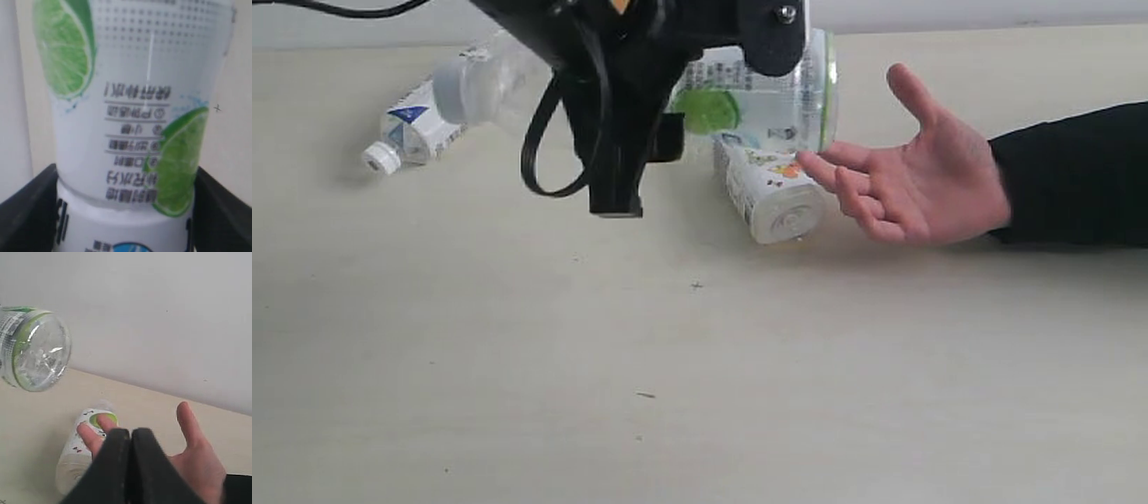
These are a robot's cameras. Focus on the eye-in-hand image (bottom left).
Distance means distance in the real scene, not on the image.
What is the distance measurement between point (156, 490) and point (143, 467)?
1.0 cm

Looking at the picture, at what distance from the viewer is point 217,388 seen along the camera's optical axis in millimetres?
712

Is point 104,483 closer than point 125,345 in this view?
Yes

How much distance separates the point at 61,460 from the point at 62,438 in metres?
0.129

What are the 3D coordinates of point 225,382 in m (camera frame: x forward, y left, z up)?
(0.700, -0.183, -0.008)

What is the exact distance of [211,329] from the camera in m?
0.668

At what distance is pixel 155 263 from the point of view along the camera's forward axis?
658mm

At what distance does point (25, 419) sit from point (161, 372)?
0.273 meters

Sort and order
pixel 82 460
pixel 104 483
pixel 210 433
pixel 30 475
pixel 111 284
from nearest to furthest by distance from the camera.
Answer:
pixel 104 483 → pixel 82 460 → pixel 30 475 → pixel 210 433 → pixel 111 284

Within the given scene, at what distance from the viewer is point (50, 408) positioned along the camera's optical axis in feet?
2.168

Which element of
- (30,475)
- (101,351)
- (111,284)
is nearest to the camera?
(30,475)

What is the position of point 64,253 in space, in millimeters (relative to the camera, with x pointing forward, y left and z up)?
(721, 119, 241)

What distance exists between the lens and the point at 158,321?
27.64 inches

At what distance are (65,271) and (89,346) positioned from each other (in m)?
0.158

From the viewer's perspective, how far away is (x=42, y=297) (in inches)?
30.84

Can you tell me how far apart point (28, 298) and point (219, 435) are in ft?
1.554

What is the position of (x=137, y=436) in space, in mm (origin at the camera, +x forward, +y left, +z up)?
(109, -3, -17)

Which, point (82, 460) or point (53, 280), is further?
point (53, 280)

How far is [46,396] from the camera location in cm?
69.5

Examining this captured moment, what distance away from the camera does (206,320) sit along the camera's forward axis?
0.665m

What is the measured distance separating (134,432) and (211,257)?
1.850ft

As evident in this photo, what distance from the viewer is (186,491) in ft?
0.272

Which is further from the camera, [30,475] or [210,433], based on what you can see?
[210,433]
